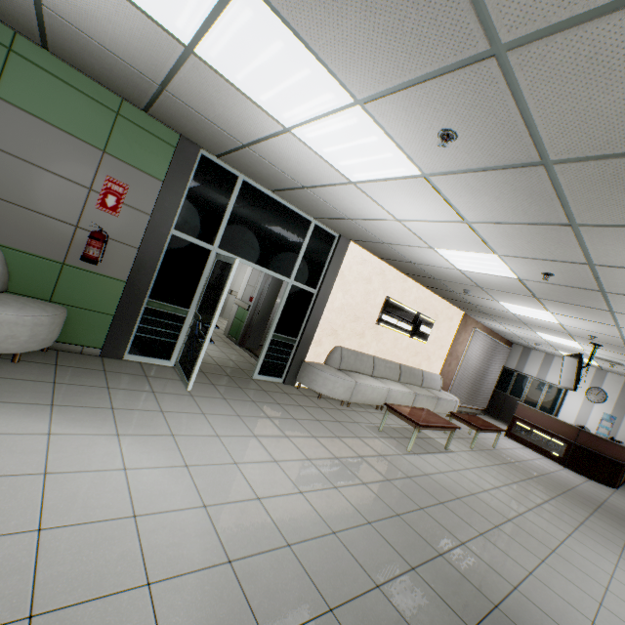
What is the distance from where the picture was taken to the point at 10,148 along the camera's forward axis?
135 inches

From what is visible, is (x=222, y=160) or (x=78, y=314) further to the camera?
(x=222, y=160)

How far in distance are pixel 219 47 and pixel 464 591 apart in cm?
470

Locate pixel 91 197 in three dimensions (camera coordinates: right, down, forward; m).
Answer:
(-2.79, -1.45, 3.94)

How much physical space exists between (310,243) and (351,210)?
1543 millimetres

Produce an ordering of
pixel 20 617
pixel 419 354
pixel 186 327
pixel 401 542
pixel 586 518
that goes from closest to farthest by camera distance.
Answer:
pixel 20 617
pixel 401 542
pixel 186 327
pixel 586 518
pixel 419 354

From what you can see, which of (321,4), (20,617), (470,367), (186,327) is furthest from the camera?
(470,367)

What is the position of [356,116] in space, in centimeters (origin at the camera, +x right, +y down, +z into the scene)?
(36, -157, 250)

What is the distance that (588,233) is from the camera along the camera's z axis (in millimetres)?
2902

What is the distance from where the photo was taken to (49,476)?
2.16 m

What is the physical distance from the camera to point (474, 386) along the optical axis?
12.0m

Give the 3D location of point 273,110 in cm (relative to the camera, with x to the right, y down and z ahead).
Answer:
(-35, -185, 287)

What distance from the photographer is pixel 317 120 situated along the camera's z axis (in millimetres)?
2775

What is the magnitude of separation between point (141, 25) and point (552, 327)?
356 inches

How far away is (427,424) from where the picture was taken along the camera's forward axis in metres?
5.43

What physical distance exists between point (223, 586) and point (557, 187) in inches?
143

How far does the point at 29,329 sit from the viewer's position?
3.34 m

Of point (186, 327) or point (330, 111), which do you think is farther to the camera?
point (186, 327)

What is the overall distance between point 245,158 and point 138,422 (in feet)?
11.5

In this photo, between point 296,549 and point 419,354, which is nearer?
point 296,549

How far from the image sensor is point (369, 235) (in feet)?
18.6

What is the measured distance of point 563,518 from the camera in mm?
5031

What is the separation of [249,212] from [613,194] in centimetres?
447
